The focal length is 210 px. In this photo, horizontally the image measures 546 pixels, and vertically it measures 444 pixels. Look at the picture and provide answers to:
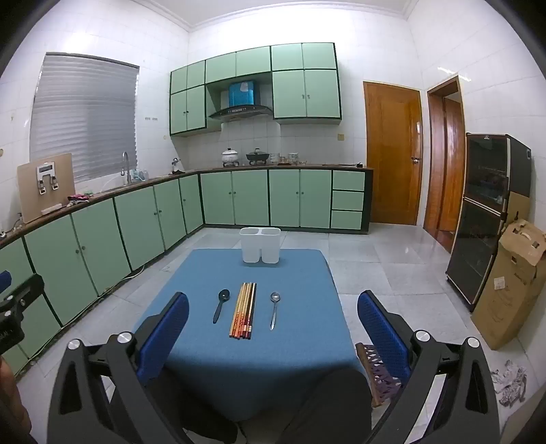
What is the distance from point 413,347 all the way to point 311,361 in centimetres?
40.8

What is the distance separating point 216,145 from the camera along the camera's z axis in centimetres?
293.3

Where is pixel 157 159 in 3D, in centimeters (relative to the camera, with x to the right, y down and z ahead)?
(-158.0, -98.8, 241.4)

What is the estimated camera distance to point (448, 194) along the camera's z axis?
220.5 cm

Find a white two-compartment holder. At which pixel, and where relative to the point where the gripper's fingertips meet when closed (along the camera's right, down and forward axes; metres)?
(260, 245), offset (-0.049, 0.012, 0.658)

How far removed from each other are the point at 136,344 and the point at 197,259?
847 mm

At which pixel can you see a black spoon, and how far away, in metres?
(220, 305), 0.570 metres

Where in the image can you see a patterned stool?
[375,369]

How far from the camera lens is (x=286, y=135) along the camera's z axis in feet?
8.791

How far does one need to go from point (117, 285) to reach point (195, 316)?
147.8cm

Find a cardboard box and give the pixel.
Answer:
[512,287]

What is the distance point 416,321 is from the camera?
1.009m

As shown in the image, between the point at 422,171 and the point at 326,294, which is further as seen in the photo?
the point at 422,171

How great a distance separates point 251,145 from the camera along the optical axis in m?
2.829

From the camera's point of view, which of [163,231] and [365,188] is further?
[365,188]

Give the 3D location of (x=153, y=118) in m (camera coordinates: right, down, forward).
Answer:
(-1.616, -1.536, 2.166)

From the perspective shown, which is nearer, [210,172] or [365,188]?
[365,188]

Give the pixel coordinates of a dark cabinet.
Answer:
(485, 219)

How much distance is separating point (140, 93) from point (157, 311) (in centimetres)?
273.2

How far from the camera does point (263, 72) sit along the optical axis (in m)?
2.004

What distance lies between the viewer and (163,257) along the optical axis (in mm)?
1972

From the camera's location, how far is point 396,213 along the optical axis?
269.6cm

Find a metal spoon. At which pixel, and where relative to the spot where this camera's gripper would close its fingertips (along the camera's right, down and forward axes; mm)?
(274,308), offset (1, 179, 438)
